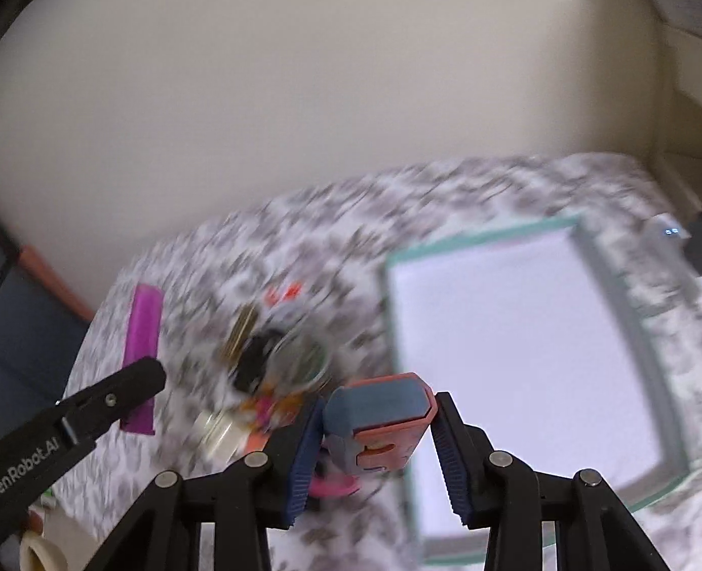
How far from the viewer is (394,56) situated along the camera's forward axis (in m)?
0.37

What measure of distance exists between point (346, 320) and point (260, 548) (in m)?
0.29

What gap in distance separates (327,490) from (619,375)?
267mm

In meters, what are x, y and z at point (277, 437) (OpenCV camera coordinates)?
(-0.023, 0.046, 0.086)

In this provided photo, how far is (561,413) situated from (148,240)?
937 mm

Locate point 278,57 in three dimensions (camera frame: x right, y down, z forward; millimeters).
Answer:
(-120, -364, 389)

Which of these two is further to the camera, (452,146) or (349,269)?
(452,146)

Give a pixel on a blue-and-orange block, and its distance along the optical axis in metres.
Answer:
(379, 420), 0.095 metres

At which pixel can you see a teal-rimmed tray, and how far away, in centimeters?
(622,306), 21.4 centimeters

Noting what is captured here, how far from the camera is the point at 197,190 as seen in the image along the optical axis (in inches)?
23.63

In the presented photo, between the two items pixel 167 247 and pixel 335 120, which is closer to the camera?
pixel 335 120

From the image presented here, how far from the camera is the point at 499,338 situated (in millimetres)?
257

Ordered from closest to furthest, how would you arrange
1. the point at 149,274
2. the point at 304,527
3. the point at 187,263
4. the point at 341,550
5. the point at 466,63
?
the point at 341,550
the point at 304,527
the point at 466,63
the point at 187,263
the point at 149,274

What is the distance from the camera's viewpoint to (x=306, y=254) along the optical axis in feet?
1.41

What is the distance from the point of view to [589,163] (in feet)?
1.19

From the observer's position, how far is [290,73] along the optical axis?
40.9cm

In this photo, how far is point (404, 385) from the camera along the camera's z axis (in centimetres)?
10.4

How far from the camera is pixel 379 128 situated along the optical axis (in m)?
0.46

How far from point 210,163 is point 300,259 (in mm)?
324
